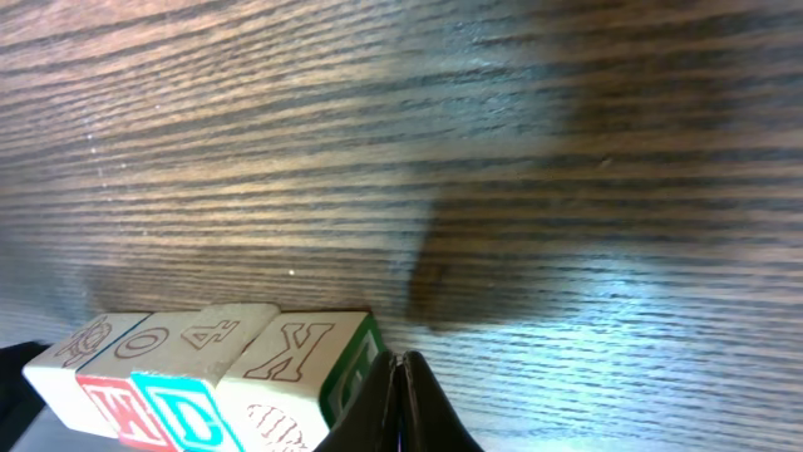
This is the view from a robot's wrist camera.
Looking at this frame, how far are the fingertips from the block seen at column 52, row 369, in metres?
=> 0.114 metres in a straight line.
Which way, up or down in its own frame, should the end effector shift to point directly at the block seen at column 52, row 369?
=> Move down.
